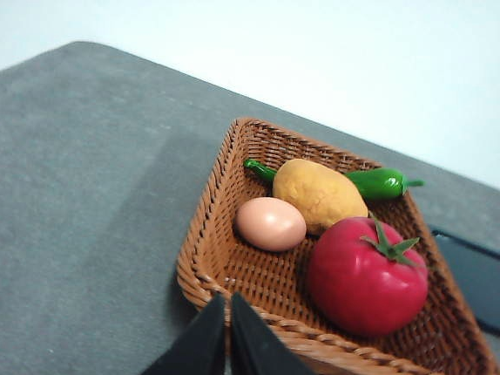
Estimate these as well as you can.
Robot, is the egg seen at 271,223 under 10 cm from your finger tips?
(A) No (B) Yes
A
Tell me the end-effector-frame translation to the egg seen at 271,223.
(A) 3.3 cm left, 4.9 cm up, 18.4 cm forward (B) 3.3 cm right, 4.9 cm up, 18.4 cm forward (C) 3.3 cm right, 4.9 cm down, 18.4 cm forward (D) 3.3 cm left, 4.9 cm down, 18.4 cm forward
C
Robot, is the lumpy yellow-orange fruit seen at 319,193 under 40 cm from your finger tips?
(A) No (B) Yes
B
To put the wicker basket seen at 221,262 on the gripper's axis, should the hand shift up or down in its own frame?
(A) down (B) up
A
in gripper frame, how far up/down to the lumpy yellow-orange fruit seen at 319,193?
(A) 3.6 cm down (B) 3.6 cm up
A
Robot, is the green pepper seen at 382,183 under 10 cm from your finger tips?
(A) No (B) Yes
A
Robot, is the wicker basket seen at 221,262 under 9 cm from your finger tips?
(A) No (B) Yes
A
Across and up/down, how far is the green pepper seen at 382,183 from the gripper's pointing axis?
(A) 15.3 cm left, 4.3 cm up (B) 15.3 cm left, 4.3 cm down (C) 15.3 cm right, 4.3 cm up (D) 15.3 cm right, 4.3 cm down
D
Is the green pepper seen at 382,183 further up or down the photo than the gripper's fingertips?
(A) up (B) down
A
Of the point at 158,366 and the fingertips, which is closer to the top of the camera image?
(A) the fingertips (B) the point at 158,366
A
